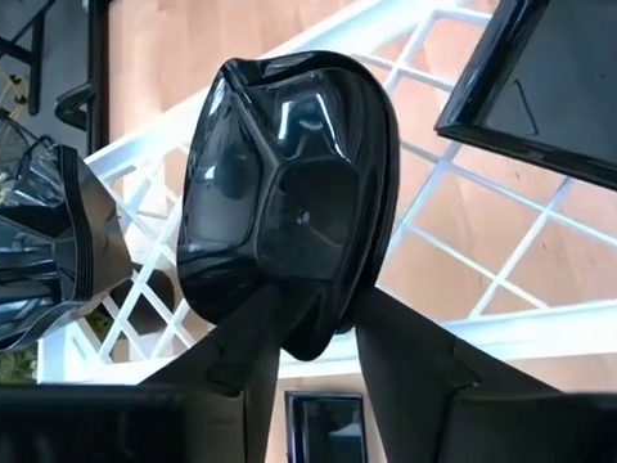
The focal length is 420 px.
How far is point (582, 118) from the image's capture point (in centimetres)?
11.8

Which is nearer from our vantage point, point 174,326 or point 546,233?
point 174,326

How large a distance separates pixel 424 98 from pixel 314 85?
0.222 m

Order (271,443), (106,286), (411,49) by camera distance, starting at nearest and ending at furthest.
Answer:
(411,49) < (106,286) < (271,443)

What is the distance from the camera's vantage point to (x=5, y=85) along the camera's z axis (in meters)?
2.665

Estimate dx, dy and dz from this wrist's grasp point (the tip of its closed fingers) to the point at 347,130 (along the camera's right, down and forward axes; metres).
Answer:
(0.010, -0.047, 0.001)

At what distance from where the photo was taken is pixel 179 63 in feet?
1.526

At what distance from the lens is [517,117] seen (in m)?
0.127

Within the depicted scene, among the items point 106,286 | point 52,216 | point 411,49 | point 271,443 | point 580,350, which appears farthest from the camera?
point 271,443

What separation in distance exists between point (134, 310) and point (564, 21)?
22.2 centimetres

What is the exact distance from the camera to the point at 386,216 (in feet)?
0.361

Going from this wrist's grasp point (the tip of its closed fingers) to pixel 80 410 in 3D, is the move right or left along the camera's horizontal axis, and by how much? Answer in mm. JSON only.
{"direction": "left", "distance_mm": 19}

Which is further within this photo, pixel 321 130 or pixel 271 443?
pixel 271 443

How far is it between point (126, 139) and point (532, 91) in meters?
0.201

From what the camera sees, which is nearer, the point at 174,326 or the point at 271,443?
the point at 174,326

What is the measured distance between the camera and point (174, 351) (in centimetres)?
19.5

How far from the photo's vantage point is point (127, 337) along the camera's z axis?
0.213m

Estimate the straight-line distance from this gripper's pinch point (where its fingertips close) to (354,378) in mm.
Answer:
211

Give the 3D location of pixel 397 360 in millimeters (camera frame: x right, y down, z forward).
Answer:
(16, 23, 77)

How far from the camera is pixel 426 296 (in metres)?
0.287

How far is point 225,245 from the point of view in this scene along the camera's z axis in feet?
0.392

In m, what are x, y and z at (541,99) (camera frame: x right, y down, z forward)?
(0.066, -0.037, 0.124)

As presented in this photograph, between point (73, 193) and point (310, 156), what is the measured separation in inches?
5.61

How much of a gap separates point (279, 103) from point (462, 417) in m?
0.093

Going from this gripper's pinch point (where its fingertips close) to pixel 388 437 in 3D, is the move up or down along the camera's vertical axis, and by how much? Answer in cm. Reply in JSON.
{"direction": "down", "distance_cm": 2.0}

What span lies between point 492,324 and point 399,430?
65 mm

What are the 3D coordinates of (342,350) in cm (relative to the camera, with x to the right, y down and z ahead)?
(1.1, 4.1, 14.5)
